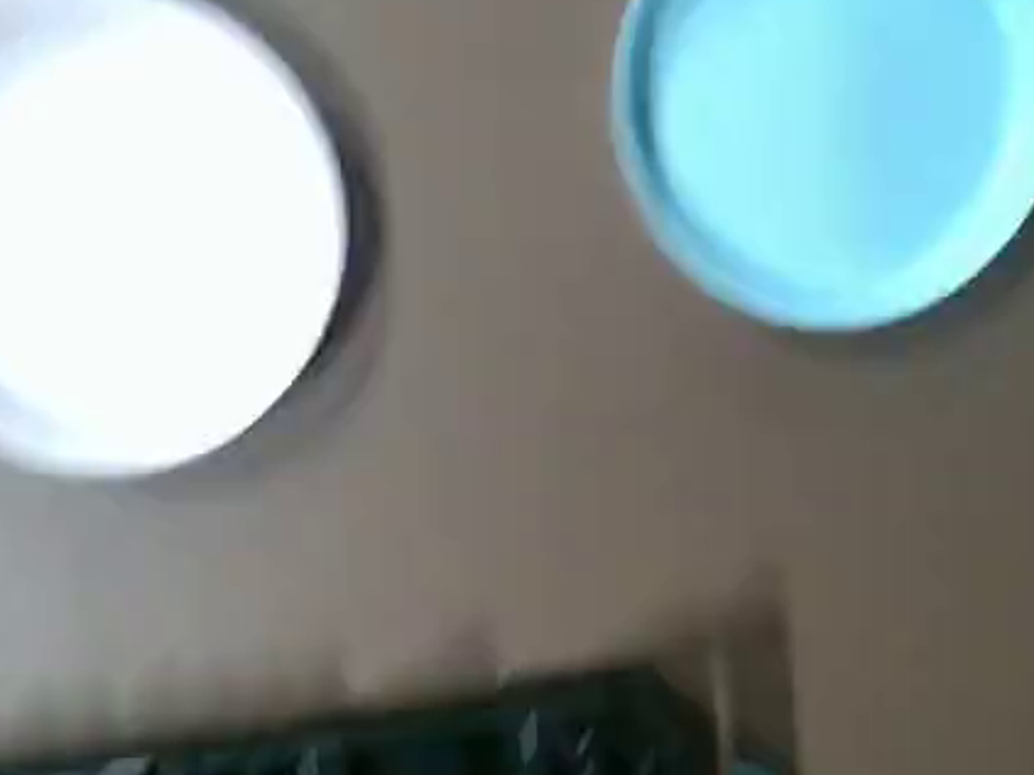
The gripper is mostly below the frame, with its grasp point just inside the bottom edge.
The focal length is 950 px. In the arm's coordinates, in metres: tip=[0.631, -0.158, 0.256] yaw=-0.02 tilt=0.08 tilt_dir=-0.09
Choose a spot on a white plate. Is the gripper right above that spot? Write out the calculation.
White plate: at (96, 226)
Going straight down, the gripper lands at: (437, 497)
Offset right in the image ≈ -0.134 m
Offset up in the image ≈ 0.112 m
Image right, in the arm's axes = (cos(yaw), sin(yaw)) = (cos(-0.02), sin(-0.02)) = (1.000, -0.020)
Image up, in the arm's axes = (-sin(yaw), cos(yaw)) = (0.020, 1.000)
Move = offset right * image right + offset up * image up = -0.134 * (1.000, -0.020) + 0.112 * (0.020, 1.000) = (-0.132, 0.115) m
Goal = tip + move = (0.631, -0.158) + (-0.132, 0.115) = (0.499, -0.043) m
Distance to move = sqrt((-0.132)^2 + 0.115^2) = 0.175 m
Lined up (within 0.02 m)? 0.175 >= 0.02, so no
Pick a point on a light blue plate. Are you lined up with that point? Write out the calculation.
Light blue plate: at (844, 79)
Going straight down, the gripper lands at: (437, 497)
Offset right in the image ≈ 0.169 m
Offset up in the image ≈ 0.171 m
Image right, in the arm's axes = (cos(yaw), sin(yaw)) = (cos(-0.02), sin(-0.02)) = (1.000, -0.020)
Image up, in the arm's axes = (-sin(yaw), cos(yaw)) = (0.020, 1.000)
Move = offset right * image right + offset up * image up = 0.169 * (1.000, -0.020) + 0.171 * (0.020, 1.000) = (0.172, 0.168) m
Goal = tip + move = (0.631, -0.158) + (0.172, 0.168) = (0.803, 0.010) m
Distance to move = sqrt(0.172^2 + 0.168^2) = 0.240 m
Lined up (within 0.02 m)? 0.240 >= 0.02, so no
